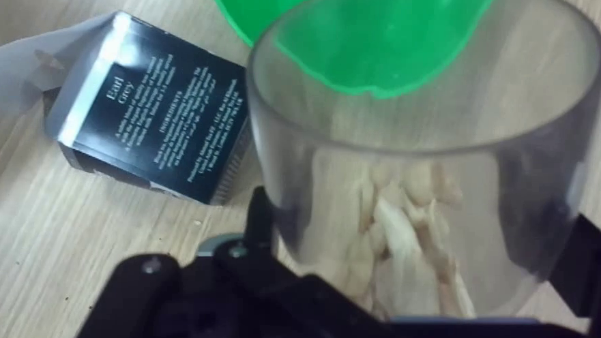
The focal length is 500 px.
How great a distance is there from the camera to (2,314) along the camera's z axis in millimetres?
297

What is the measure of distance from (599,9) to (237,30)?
0.782 feet

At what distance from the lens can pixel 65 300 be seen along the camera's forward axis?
0.300m

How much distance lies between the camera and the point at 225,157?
242 millimetres

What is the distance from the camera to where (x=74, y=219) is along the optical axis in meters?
0.303

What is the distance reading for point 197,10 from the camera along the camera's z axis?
31.6 cm

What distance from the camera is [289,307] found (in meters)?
0.091

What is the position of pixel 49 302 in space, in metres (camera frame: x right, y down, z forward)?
(-0.146, 0.077, 0.299)

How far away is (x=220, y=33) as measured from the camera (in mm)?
315

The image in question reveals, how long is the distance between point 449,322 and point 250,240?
50 mm

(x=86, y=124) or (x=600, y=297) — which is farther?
(x=86, y=124)

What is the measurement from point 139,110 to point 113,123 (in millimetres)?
14

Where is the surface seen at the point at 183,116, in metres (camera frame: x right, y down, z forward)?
(-0.057, -0.026, 0.244)

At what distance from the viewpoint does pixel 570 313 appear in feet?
1.012

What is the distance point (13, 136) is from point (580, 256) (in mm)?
303

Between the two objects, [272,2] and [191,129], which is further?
[272,2]

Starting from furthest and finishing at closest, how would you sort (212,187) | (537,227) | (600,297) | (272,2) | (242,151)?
(272,2) → (242,151) → (212,187) → (537,227) → (600,297)

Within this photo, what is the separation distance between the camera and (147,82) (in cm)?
24.6

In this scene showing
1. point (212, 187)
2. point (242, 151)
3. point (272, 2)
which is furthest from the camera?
point (272, 2)

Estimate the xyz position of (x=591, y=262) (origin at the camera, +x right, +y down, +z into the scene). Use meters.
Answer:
(0.074, 0.024, 0.126)

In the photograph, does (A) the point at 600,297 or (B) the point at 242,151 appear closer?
(A) the point at 600,297

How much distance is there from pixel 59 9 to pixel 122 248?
15.3 centimetres

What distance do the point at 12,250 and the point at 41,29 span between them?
13.4 centimetres
